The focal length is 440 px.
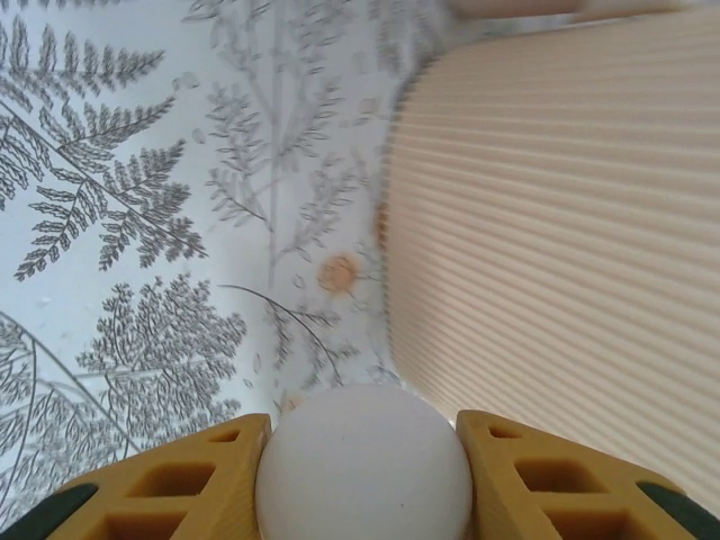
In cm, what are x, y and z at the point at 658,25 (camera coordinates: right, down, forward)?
(8.7, -7.0, 12.6)

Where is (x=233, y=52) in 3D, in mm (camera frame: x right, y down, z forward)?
(-39, -71, 143)

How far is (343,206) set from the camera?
19.2cm

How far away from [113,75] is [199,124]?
27mm

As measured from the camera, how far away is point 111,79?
0.408 feet

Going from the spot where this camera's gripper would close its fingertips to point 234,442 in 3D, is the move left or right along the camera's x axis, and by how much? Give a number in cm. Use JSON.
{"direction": "left", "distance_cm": 2.3}

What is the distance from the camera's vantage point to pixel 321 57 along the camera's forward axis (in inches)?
6.42

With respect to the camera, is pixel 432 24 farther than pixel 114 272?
Yes

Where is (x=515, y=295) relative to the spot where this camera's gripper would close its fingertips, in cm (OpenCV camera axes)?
(5.4, -2.6, 6.0)

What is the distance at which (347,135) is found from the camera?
0.595 ft

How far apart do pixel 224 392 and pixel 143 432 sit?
0.108ft

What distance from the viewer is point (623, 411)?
0.131 m

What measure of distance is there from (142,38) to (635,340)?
16.4 centimetres

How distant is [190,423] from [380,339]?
4.00 inches

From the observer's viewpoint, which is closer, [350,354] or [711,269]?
[711,269]

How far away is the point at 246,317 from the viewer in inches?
7.04

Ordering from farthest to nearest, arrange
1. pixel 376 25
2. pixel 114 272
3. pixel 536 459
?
pixel 376 25, pixel 114 272, pixel 536 459

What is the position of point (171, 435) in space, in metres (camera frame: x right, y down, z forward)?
(-0.073, 0.066, 0.174)

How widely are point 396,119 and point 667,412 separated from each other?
0.144 meters

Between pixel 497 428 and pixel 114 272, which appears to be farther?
pixel 114 272

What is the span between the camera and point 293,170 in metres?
0.170

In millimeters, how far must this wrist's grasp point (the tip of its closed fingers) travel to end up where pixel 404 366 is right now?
141

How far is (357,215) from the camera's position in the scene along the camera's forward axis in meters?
0.198

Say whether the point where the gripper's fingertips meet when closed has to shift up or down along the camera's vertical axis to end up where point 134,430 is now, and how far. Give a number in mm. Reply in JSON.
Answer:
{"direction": "down", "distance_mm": 24}

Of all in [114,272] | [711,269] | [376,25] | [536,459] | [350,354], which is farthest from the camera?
[350,354]

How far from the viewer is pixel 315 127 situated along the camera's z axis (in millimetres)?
171
